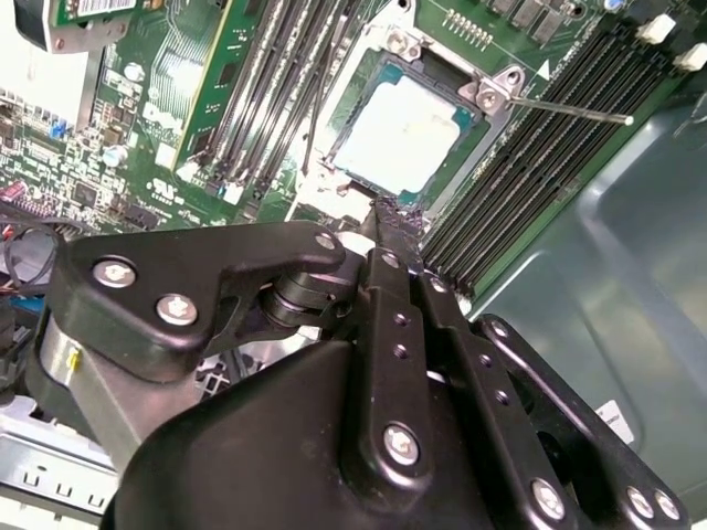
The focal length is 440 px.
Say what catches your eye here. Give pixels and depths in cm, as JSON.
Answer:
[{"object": "case wall", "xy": [619, 286], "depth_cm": 17.1}, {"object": "cpu", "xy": [402, 133], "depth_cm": 19.7}]

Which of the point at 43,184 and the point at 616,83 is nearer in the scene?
the point at 616,83

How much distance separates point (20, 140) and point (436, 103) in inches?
8.27

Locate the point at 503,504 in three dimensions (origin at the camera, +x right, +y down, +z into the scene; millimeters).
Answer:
(23, 36, 65)

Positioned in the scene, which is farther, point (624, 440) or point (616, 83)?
point (616, 83)

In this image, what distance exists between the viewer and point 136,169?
0.744 ft

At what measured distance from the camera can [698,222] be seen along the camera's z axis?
0.503 ft

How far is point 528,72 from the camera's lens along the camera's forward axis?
0.19 m

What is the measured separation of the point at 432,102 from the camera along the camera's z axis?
191 mm

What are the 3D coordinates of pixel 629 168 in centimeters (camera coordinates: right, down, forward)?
(12.7, -4.3, 19.9)

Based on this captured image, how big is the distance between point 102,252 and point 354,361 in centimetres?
4.8

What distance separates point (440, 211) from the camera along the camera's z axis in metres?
0.23

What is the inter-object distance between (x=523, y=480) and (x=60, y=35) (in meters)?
0.17

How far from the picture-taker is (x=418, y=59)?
186 millimetres

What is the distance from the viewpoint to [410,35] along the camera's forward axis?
17.9 centimetres

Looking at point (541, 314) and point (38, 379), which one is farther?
point (541, 314)

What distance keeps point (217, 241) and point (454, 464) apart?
0.06m

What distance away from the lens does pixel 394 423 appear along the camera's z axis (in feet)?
0.21
